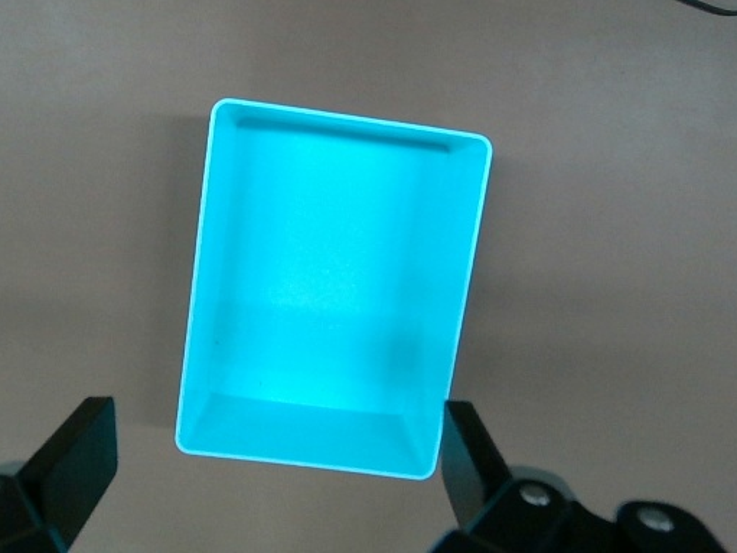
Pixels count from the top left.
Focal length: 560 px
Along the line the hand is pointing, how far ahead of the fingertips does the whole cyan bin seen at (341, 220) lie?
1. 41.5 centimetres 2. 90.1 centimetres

1

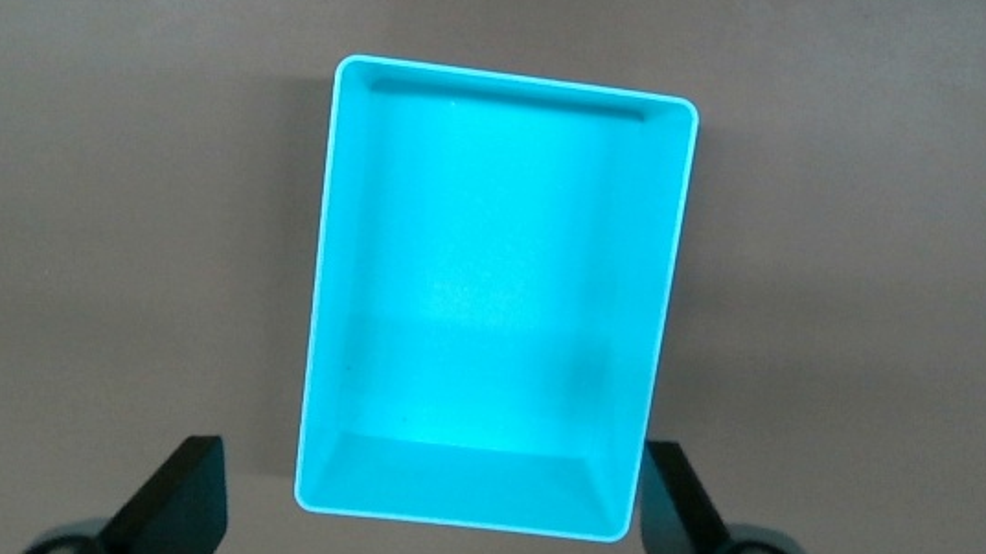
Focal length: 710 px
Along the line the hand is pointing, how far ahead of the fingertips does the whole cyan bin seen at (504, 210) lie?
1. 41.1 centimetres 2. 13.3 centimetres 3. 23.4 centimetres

1

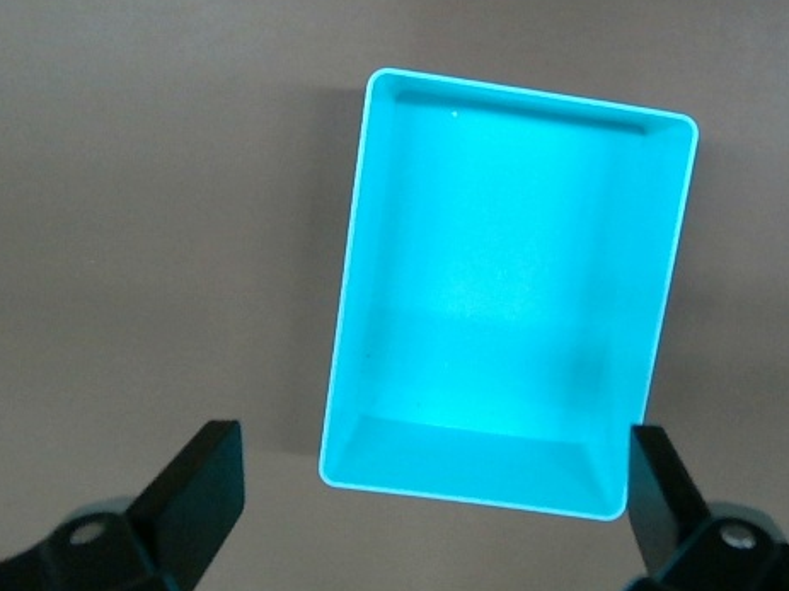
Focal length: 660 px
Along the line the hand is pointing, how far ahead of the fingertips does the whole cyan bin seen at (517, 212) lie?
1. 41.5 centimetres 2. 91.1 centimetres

1

